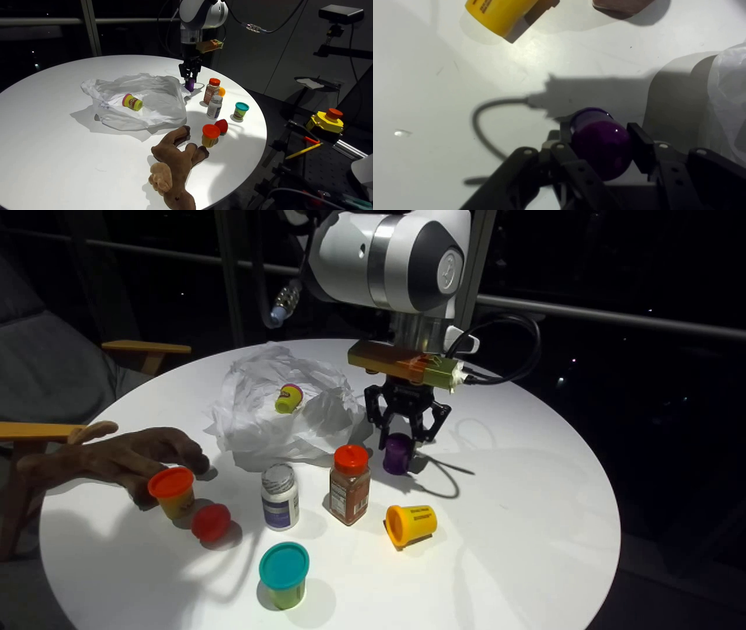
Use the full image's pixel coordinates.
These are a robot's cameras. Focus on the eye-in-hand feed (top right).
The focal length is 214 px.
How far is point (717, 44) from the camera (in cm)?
19.4
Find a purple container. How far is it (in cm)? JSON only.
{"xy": [602, 149], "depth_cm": 14.4}
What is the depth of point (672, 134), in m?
0.208
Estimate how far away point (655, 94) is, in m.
0.202
